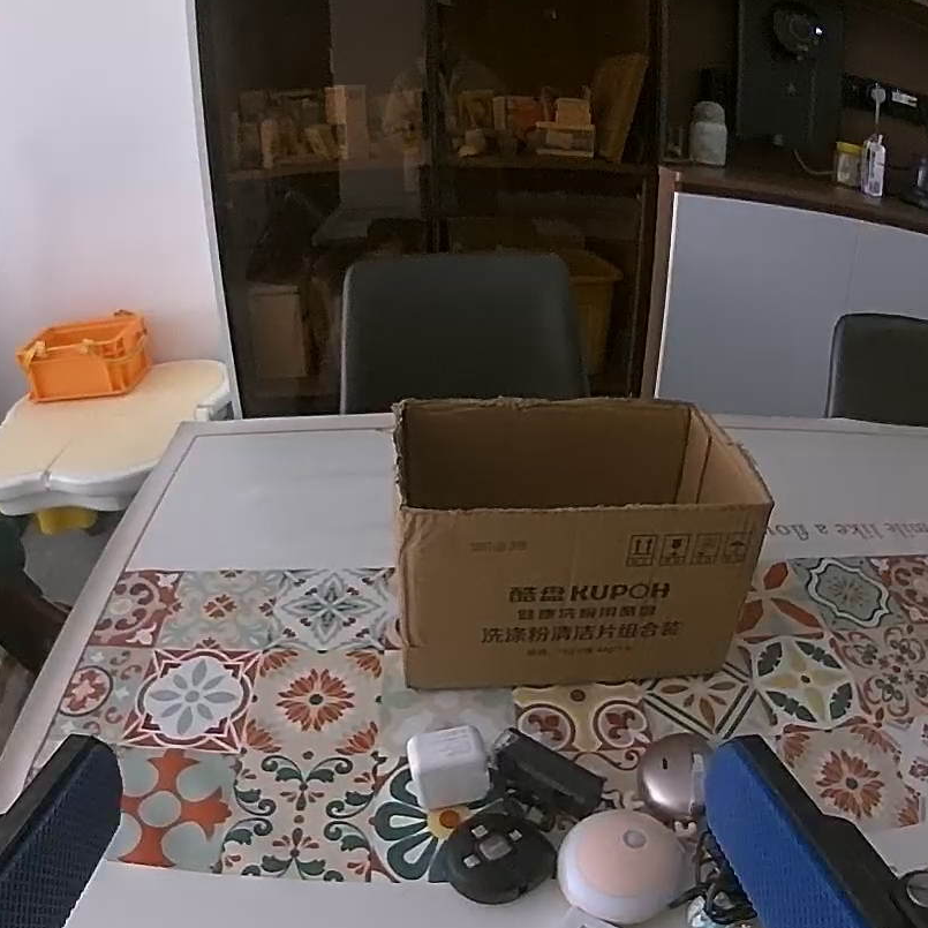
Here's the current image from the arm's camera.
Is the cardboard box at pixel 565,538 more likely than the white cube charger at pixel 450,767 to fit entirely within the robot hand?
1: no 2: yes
1: no
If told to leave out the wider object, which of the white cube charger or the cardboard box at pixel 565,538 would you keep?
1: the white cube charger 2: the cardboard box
1: the white cube charger
